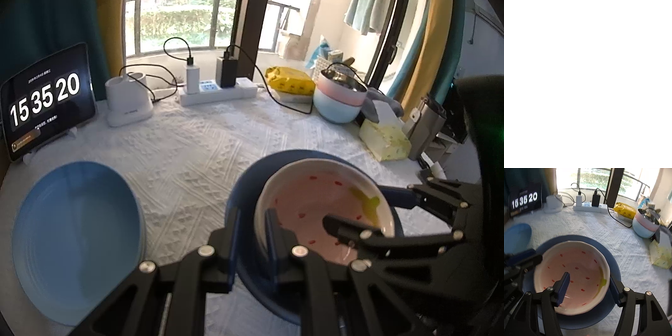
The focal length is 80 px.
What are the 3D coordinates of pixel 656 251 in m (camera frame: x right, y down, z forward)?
(0.247, -0.002, 0.210)

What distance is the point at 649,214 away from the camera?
9.77 inches

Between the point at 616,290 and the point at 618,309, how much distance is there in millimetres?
132

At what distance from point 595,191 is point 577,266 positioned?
349mm

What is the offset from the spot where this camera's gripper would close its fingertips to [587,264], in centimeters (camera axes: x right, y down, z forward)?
(-0.2, -1.4, 2.1)

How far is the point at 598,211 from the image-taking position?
366 millimetres

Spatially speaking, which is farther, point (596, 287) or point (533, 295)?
point (596, 287)

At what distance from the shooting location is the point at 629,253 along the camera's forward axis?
0.804 feet

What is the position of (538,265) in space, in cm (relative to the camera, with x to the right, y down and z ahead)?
(-8.4, 2.3, 11.5)

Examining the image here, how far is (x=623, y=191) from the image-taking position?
138.7cm

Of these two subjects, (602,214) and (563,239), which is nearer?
(563,239)

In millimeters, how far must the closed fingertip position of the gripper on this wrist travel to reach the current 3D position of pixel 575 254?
47

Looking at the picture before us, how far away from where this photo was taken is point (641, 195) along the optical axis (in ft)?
4.071

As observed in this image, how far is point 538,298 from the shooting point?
0.201 ft

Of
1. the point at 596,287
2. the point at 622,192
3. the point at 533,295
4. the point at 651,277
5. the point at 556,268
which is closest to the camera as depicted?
the point at 533,295

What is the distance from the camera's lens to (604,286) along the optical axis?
0.101m

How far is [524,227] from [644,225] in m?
0.464

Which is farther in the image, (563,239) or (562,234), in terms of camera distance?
(562,234)

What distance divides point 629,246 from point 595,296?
226mm

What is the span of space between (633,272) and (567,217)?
340 millimetres

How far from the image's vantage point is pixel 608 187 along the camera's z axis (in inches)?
15.55

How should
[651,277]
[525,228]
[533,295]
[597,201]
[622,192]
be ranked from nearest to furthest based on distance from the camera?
[533,295], [651,277], [525,228], [597,201], [622,192]

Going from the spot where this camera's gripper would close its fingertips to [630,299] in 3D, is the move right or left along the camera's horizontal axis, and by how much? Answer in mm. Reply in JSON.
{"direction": "right", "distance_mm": 39}

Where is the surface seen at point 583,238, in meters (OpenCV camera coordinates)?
(-0.009, -0.025, 0.153)

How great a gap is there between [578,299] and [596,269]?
62 millimetres

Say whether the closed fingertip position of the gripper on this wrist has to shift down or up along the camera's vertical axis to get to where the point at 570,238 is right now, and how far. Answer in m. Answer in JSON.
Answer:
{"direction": "up", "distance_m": 0.064}

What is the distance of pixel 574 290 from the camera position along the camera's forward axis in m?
0.136
